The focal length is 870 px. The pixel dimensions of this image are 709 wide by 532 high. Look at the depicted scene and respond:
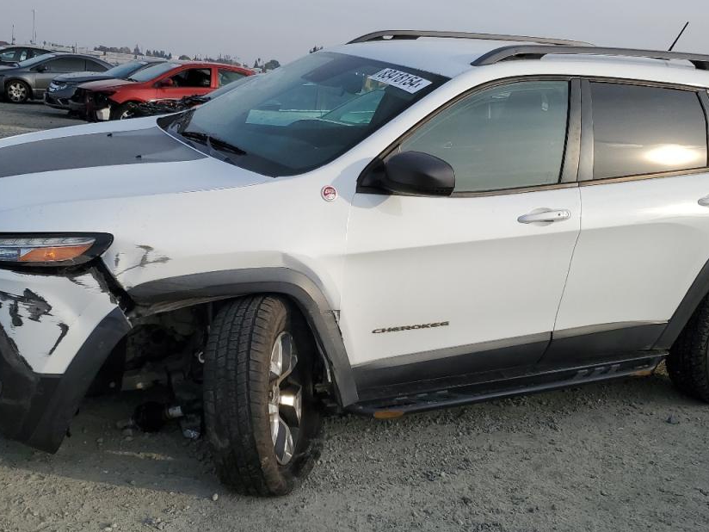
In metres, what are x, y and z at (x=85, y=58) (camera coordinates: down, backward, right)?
(-5.40, -22.93, -7.03)

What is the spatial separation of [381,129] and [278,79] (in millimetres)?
1141

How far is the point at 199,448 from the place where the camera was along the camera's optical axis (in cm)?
376

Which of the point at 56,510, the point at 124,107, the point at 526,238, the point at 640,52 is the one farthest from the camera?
the point at 124,107

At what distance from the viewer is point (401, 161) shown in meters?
3.41

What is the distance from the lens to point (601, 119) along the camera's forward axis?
4.16 m

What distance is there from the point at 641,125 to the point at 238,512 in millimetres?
2655

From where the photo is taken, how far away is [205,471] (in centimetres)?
358

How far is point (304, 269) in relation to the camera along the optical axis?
11.0 feet

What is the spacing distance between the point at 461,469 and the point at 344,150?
1.50 m

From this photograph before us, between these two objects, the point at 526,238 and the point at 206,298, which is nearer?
the point at 206,298

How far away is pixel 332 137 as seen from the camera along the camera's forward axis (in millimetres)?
3698

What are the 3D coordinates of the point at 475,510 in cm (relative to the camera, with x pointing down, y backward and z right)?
(99, -352, 49)

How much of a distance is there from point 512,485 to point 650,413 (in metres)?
1.33

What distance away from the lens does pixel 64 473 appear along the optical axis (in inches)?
137

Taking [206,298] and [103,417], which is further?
[103,417]

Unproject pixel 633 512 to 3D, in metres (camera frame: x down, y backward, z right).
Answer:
(1.03, -3.64, 1.16)

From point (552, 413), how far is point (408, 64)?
6.37 ft

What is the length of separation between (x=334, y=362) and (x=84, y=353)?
3.19ft

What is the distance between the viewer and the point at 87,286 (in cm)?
308

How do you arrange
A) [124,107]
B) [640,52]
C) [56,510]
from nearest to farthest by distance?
[56,510], [640,52], [124,107]

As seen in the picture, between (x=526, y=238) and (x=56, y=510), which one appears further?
(x=526, y=238)

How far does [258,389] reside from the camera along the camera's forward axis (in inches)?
127
